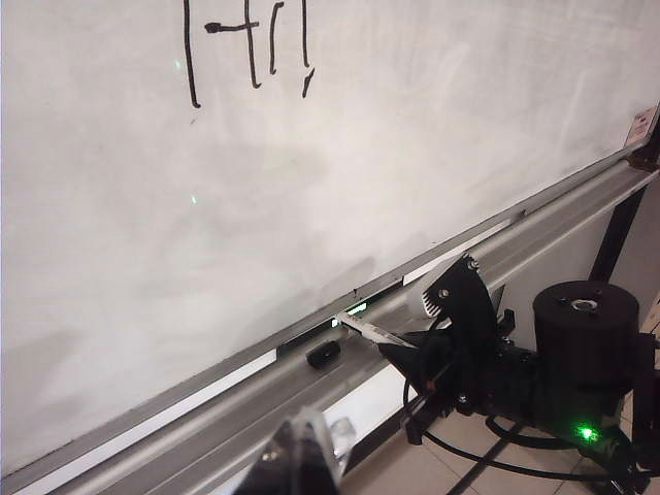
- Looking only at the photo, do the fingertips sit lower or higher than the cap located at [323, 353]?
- lower
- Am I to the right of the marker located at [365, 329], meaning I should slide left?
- no
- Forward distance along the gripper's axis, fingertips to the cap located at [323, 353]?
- 294mm
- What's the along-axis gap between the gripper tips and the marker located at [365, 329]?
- 311mm
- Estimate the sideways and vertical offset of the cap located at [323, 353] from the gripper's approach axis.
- 9mm to the left, 239mm down
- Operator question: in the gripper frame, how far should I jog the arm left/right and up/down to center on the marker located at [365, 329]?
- 33mm to the right, 222mm down
